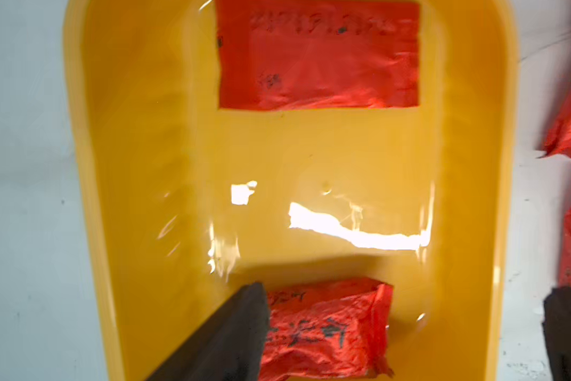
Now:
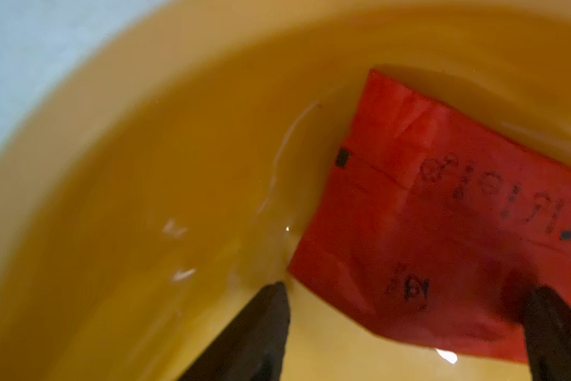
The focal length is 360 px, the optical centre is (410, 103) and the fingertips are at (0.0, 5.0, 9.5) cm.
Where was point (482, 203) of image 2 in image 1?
[291, 32]
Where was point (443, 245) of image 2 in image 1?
[279, 57]
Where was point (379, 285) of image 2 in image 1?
[255, 87]
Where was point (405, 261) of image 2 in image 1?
[262, 70]
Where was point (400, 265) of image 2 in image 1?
[260, 73]
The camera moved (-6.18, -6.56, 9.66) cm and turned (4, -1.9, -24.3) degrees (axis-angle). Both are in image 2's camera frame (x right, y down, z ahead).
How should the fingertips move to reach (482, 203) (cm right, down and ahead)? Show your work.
In image 1: (291, 32)
Lens distortion: small
With the camera's turn undone = (291, 32) rotated by (-4, 1.9, 24.3) degrees = (339, 19)
Disparity in y = 19 - 203 = -184 px
Pixels from centre = 19 - 103 = -84 px
Depth = (focal length × move down - pixels from centre × move ahead) / disparity = (360 × (-6.56) - (-84) × 9.66) / (-184) = (-2361.6 - (-811.44)) / (-184) = -1550.16 / (-184) = 8.4 cm
Right of the camera = (x - centre x) × depth / focal length = (482 - 410) × 8.4 / 360 = 1.7 cm
Down from the camera = (y - centre y) × depth / focal length = (203 - 103) × 8.4 / 360 = 2.3 cm
From the fingertips = (right, down, depth) - fingertips = (1.7, 2.3, 8.4) - (0.0, 5.0, 9.5) = (1.7, -2.7, -1.1) cm
Would closing now pinch that exact spot? no
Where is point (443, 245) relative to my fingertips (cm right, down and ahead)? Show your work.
In image 1: (279, 57)
Lens distortion: small
With the camera's turn undone = (279, 57) rotated by (-4, 1.9, 24.3) degrees = (318, 36)
Disparity in y = 36 - 245 = -209 px
Pixels from centre = 36 - 103 = -67 px
Depth = (focal length × move down - pixels from centre × move ahead) / disparity = (360 × (-6.56) - (-67) × 9.66) / (-209) = (-2361.6 - (-647.22)) / (-209) = -1714.38 / (-209) = 8.2 cm
Right of the camera ≈ 0.8 cm
Down from the camera ≈ 3.0 cm
From the fingertips = (right, down, depth) - fingertips = (0.8, 3.0, 8.2) - (0.0, 5.0, 9.5) = (0.8, -2.0, -1.3) cm
Would closing now pinch that exact spot? no
